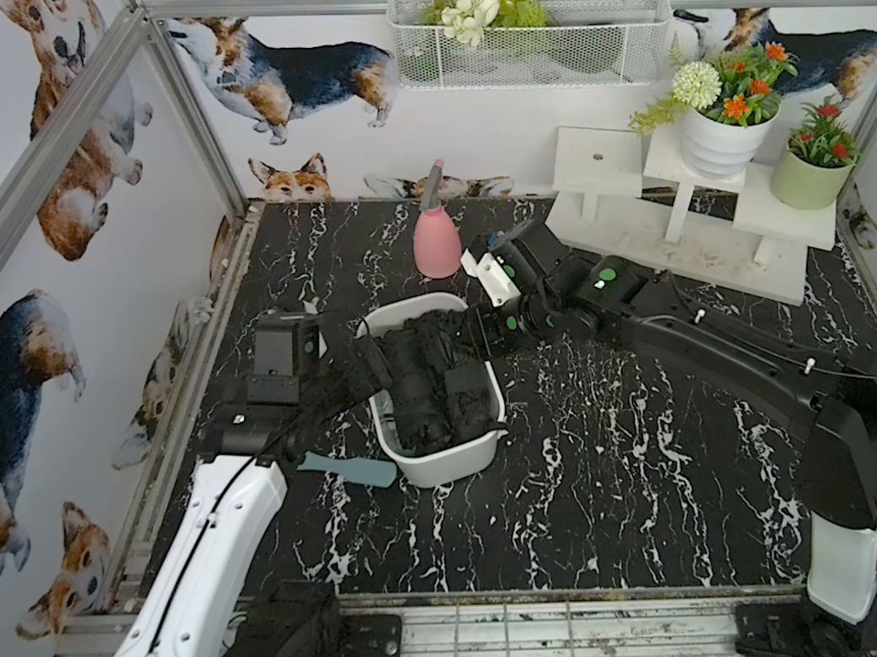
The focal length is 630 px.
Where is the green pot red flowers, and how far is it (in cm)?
(811, 167), 94.2 cm
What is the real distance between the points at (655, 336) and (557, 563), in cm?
42.4
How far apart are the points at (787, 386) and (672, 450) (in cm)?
45.2
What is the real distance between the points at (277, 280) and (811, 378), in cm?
91.2
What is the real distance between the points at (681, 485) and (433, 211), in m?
0.558
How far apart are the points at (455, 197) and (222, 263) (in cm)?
46.7
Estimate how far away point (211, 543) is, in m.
0.468
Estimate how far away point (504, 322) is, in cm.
71.3
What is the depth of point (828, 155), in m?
0.914
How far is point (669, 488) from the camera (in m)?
0.879
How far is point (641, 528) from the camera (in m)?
0.846
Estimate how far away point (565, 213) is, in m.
1.202
